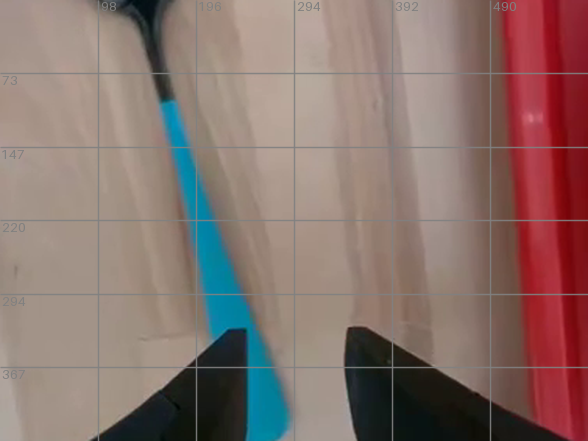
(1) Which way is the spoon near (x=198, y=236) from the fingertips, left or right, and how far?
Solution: left: 1.0 in
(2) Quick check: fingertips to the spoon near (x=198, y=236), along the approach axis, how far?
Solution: ~2.2 in
